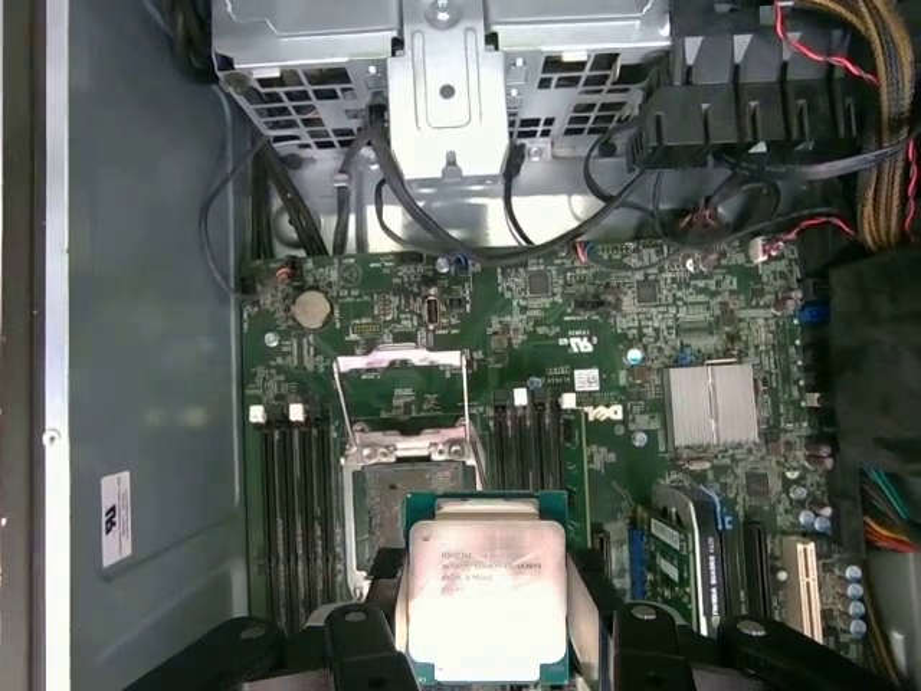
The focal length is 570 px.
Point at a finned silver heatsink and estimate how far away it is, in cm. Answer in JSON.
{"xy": [711, 396], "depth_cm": 29.6}
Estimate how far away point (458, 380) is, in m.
0.307
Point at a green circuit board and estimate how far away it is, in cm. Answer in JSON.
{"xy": [567, 334], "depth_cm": 30.8}
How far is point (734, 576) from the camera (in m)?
0.293
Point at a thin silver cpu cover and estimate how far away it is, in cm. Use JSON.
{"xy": [487, 579], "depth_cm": 15.2}
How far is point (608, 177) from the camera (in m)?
0.327
